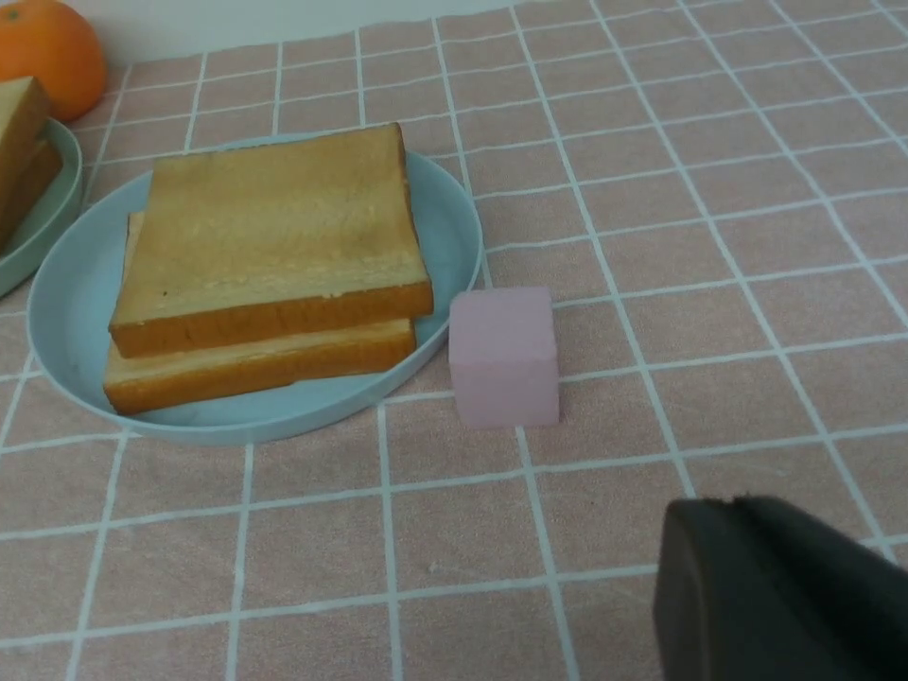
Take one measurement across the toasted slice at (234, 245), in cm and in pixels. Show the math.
True size ≈ 12.4 cm
Edges: (130, 261), (412, 219)
Size in the image = √((412 − 130)² + (261 − 219)²) = 285 px
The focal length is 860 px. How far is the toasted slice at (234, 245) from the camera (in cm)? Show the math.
Distance from the camera = focal length × true size / size in the image = 860 × 12.4 / 285 = 37.4 cm
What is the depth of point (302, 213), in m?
0.389
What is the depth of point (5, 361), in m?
0.410
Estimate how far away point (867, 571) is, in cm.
9.4
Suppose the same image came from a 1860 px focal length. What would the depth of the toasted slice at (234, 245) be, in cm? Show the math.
Distance from the camera = focal length × true size / size in the image = 1860 × 12.4 / 285 = 80.9 cm
